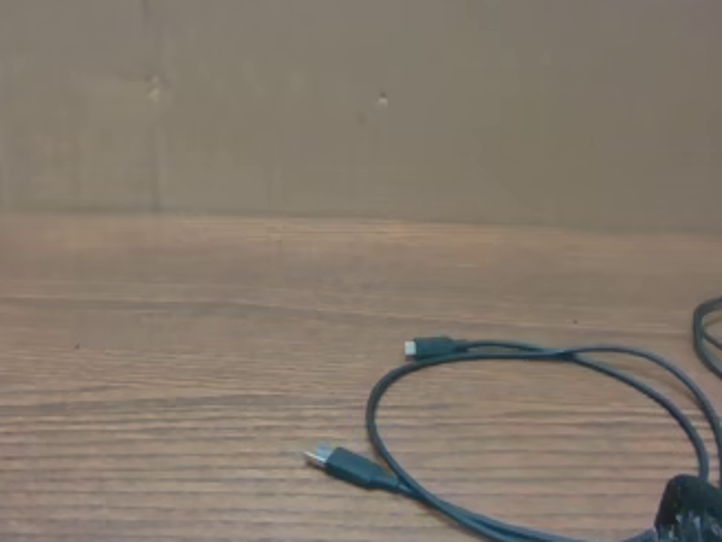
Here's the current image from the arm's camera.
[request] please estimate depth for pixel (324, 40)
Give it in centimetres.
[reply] 57.4 centimetres from the camera.
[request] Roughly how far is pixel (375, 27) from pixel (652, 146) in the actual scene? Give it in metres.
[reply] About 0.254 metres.
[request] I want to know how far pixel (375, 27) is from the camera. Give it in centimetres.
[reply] The camera is 56.9 centimetres from pixel (375, 27).
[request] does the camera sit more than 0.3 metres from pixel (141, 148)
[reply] yes
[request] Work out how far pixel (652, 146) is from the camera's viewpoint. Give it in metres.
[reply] It's about 0.614 metres away.
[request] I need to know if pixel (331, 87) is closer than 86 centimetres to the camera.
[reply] yes
